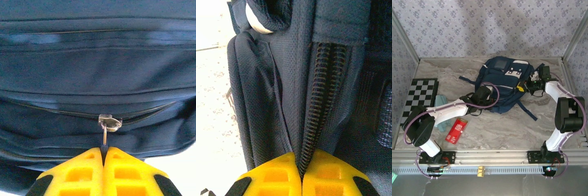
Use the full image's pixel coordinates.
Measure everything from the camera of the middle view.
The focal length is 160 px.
Q1. Please tell me whether point (x=203, y=72) or point (x=251, y=175) is farther from the camera. Tell me briefly.
A1. Probably point (x=203, y=72).

Q2. closest to cam between point (x=231, y=132) and point (x=211, y=25)? Tell me briefly.
A2. Point (x=211, y=25) is in front.

Q3. What distance is point (x=222, y=101) from the camera at, in mm? Tell me briefly.
A3. 789 millimeters from the camera.

Q4. i need the depth for point (x=209, y=40)
I need it in mm. Tell me briefly.
A4. Its depth is about 725 millimeters.

Q5. What depth does the camera see point (x=198, y=132) at, in mm? Tell me briefly.
A5. It's 728 millimeters away.

Q6. what's the real distance point (x=231, y=132) to point (x=209, y=40)
I need it in mm. Tell me briefly.
A6. It comes to 441 millimeters.

